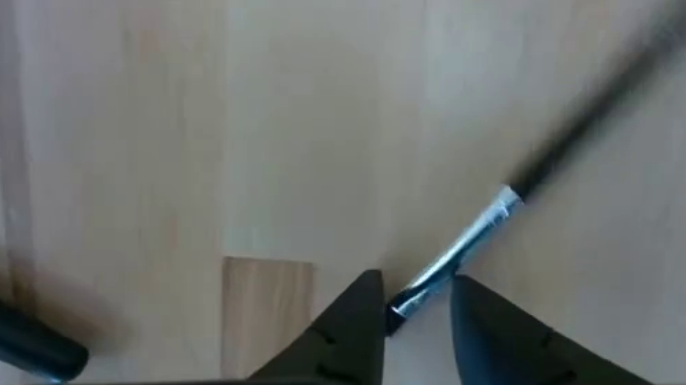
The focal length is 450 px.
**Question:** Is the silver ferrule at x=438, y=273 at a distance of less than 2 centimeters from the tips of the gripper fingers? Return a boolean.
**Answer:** true

